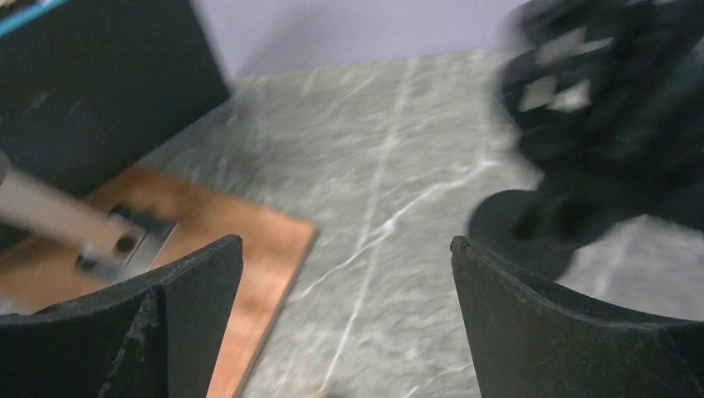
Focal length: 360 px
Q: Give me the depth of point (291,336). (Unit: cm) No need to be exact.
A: Around 38 centimetres
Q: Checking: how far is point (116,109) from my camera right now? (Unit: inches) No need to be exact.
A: Around 15 inches
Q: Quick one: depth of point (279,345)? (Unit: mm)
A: Around 378 millimetres
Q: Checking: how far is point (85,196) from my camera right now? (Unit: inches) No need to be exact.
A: Around 19 inches
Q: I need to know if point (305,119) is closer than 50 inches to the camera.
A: Yes
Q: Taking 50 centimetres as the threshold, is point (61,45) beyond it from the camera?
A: No
